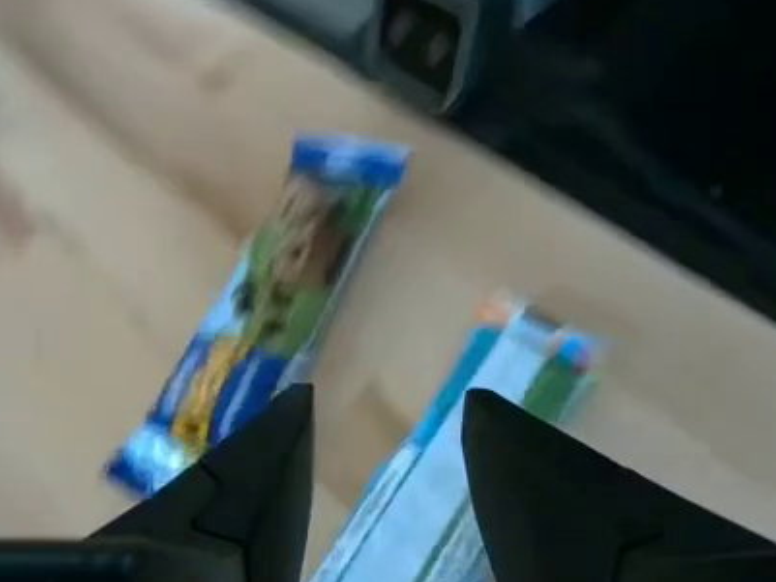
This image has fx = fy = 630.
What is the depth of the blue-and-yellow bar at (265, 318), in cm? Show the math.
True size ≈ 3.2 cm
Opposite edges: (223, 294), (315, 347)
Apparent size = √((315 - 223)² + (347 - 294)²) = 106 px
Distance = focal length × true size / apparent size = 630 × 3.2 / 106 = 19.0 cm
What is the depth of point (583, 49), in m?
0.226
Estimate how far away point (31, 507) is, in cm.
17.0
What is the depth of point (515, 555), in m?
0.083
